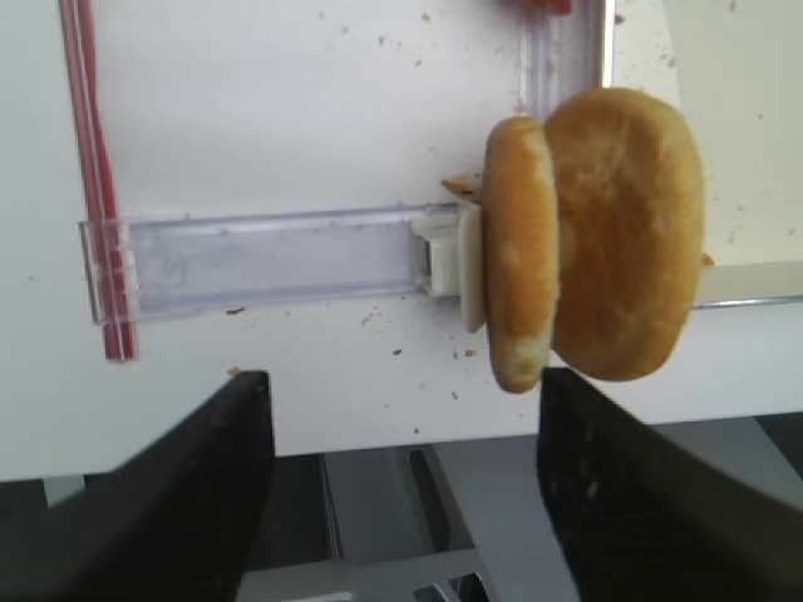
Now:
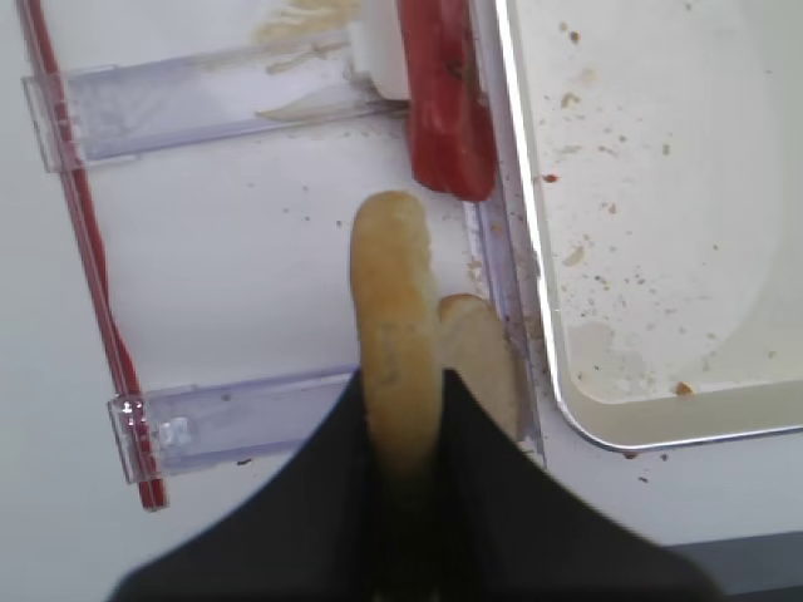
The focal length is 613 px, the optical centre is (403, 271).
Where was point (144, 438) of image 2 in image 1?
[119, 271]
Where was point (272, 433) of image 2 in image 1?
[275, 278]
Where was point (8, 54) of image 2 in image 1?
out of view
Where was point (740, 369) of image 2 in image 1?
[761, 245]
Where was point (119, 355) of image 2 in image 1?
[96, 167]
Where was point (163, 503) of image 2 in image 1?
[133, 354]
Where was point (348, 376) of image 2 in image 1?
[371, 218]
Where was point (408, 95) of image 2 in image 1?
out of view
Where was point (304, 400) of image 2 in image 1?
[315, 243]
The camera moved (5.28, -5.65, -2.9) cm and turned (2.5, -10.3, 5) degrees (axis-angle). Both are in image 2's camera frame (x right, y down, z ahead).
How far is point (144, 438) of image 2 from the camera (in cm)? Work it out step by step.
Same point in image 1: (119, 271)
Lens distortion: small
Without the rotation = (119, 271) rotated by (-2.5, 10.3, -5) degrees = (245, 316)
Disparity in y = 316 - 438 = -122 px
Pixels from centre = 316 - 271 = 45 px
Depth = (focal length · move down - pixels from centre · move ahead) / disparity = (613 · (-5.65) - 45 · (-2.9)) / (-122) = (-3463.45 - (-130.5)) / (-122) = -3332.95 / (-122) = 27.3 cm
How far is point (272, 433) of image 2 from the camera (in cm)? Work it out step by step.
Same point in image 1: (275, 278)
Lens distortion: small
Without the rotation = (275, 278) rotated by (-2.5, 10.3, -5) degrees = (389, 311)
Disparity in y = 311 - 433 = -122 px
Pixels from centre = 311 - 271 = 40 px
Depth = (focal length · move down - pixels from centre · move ahead) / disparity = (613 · (-5.65) - 40 · (-2.9)) / (-122) = (-3463.45 - (-116)) / (-122) = -3347.45 / (-122) = 27.4 cm
